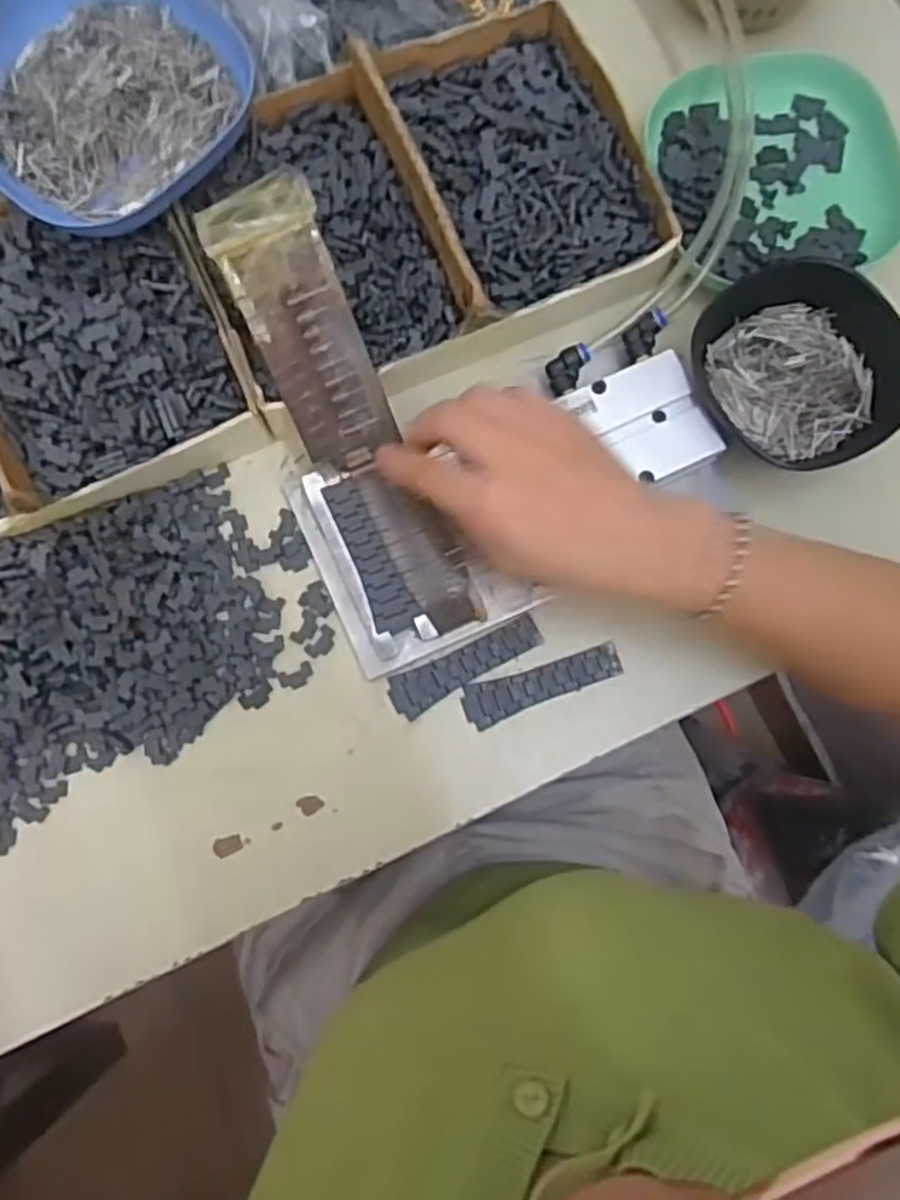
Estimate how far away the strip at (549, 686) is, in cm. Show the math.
Edges: (464, 713), (616, 650)
Real span ≈ 8.8 cm
Span in pixels = √((616 − 464)² + (713 − 650)²) = 165 px
Focal length ≈ 810 px
Depth = focal length × real span / span in pixels = 810 × 8.8 / 165 = 43.2 cm
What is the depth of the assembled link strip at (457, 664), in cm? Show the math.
Edges: (391, 704), (539, 630)
Real span ≈ 8.8 cm
Span in pixels = √((539 − 391)² + (704 − 630)²) = 165 px
Depth = focal length × real span / span in pixels = 810 × 8.8 / 165 = 43.2 cm
